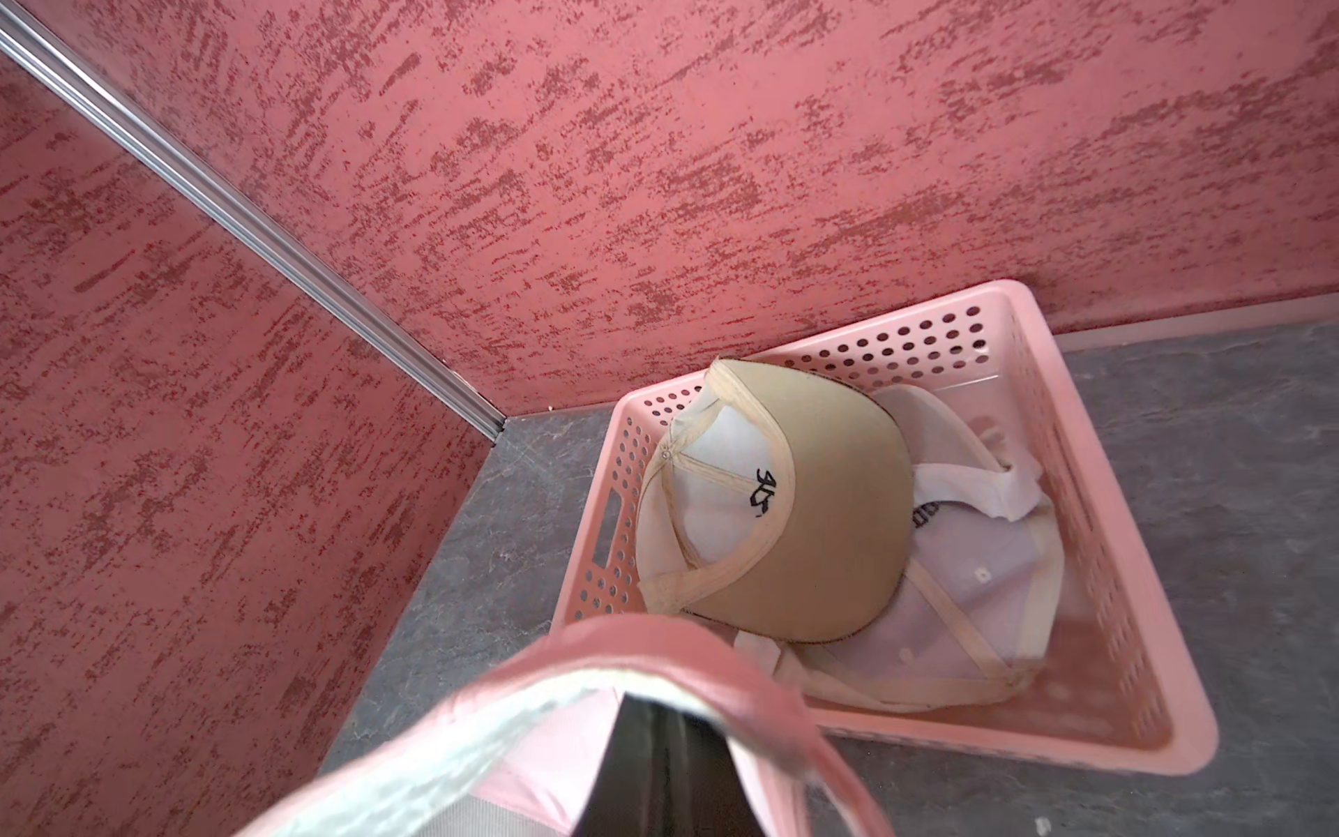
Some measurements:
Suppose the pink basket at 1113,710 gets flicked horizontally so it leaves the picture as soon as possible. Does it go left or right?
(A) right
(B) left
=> (A)
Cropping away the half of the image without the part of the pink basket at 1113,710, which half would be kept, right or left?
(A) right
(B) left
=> (A)
